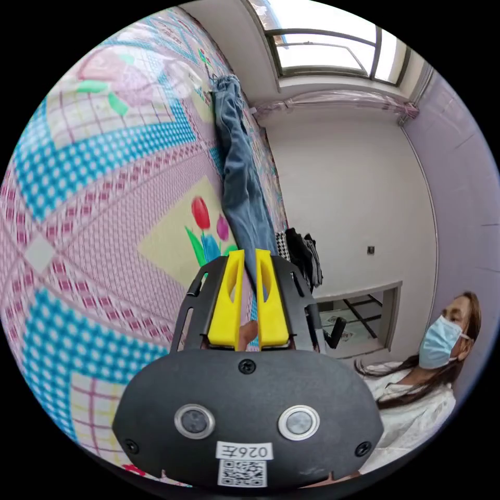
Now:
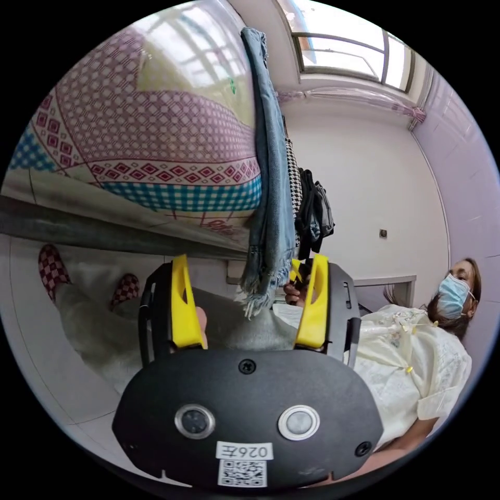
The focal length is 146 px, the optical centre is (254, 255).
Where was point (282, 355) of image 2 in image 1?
on the gripper
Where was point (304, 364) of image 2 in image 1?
on the gripper
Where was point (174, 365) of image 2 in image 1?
on the gripper
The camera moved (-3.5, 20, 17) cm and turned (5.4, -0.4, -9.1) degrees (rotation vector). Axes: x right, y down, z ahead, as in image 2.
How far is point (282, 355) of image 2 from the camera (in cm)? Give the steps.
Same point in image 1: it moves with the camera, so can't triangulate
Estimated depth ≈ 4.9 cm
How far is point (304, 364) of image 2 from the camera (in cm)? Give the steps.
Same point in image 1: it moves with the camera, so can't triangulate
Estimated depth ≈ 4.5 cm
